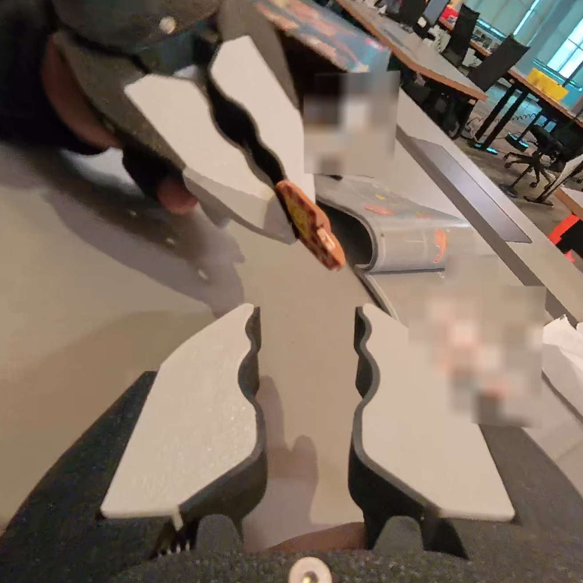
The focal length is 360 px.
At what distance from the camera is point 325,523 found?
15.6cm

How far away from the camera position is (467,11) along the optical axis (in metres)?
4.022

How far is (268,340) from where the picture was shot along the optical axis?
22.2 cm

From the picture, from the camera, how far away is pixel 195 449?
0.070 metres

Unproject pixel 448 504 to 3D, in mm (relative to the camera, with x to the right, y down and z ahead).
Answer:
(28, 38, 58)

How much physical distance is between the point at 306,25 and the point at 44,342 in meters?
0.473

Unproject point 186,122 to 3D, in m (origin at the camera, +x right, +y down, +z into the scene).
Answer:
(-0.044, -0.071, 0.168)

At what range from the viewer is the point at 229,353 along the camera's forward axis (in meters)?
0.099

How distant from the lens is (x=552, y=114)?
385.4cm

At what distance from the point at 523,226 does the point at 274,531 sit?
1.928 ft

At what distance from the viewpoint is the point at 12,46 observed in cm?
21.9

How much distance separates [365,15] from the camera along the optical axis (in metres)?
2.534

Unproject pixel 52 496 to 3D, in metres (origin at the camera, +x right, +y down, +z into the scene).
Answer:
(-0.042, 0.037, 0.061)

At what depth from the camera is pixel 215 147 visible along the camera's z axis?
6.59 inches
